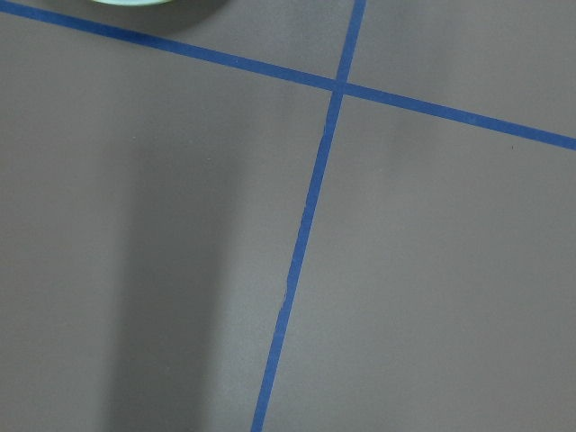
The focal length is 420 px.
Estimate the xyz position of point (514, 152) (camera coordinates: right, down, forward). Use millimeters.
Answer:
(207, -57, 380)

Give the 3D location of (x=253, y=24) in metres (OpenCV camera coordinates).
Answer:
(-0.031, -0.169, 0.369)

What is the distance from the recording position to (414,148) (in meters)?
0.38

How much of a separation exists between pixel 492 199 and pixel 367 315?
0.16m

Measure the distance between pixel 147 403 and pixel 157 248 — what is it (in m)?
0.15

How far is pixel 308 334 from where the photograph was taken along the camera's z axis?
38.6 centimetres

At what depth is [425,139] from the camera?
378 mm

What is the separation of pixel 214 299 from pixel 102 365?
122 millimetres

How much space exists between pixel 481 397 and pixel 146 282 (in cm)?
33.3

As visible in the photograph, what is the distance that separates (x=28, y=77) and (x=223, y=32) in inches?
7.01

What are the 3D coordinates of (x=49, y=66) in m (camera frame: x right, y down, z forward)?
(-0.211, -0.132, 0.367)

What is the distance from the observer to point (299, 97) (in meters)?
0.37

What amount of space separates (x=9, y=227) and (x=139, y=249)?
4.66 inches

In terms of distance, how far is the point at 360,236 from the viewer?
382 mm

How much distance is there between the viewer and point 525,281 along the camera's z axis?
38.7cm

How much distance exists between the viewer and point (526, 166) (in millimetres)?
381

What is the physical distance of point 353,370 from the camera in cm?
38.9

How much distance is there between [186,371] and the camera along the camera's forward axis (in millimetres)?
386
